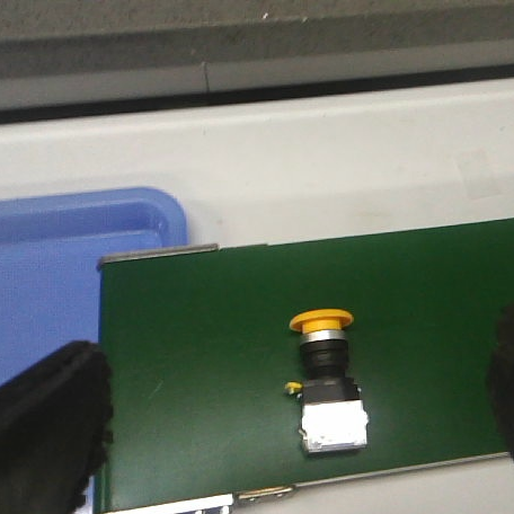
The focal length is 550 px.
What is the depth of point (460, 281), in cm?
36.5
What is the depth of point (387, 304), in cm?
35.6
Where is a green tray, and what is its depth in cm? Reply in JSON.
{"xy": [198, 343], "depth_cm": 34.1}
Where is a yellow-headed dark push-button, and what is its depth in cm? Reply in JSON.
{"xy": [334, 425], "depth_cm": 31.2}
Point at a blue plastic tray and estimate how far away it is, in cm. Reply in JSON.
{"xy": [18, 259], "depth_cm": 42.5}
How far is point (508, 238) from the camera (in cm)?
38.0
